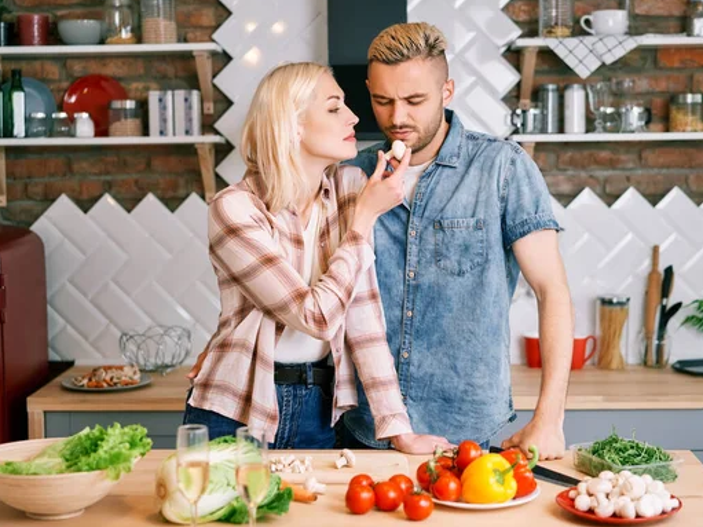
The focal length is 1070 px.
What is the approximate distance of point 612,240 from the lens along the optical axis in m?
4.22

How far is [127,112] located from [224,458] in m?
2.41

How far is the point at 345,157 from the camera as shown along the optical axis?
2.51 m

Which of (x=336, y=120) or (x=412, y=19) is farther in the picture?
(x=412, y=19)

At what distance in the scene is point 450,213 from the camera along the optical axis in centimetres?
261

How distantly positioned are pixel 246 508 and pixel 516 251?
1.00 meters

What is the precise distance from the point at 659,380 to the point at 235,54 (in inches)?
79.4

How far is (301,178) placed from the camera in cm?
249

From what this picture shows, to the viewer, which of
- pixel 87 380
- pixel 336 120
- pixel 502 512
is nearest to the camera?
pixel 502 512

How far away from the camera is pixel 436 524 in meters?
1.90

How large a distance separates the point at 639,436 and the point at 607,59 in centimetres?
138

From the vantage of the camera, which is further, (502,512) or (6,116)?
(6,116)

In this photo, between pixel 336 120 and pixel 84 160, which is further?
pixel 84 160

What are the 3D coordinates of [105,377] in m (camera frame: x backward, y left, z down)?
(-3.82, 0.88, 0.41)

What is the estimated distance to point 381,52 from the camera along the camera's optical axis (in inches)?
101

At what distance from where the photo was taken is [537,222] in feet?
8.32

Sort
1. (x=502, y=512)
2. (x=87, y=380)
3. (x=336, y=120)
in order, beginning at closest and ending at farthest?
(x=502, y=512) < (x=336, y=120) < (x=87, y=380)

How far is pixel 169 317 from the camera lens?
4268 mm

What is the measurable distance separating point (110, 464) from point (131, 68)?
2.60 m

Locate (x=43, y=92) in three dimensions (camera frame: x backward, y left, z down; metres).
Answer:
(-4.17, 1.20, -0.66)

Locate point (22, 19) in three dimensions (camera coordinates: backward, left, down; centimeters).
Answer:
(-408, 125, -93)

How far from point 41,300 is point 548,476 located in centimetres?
258

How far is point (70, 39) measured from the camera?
4.05 metres
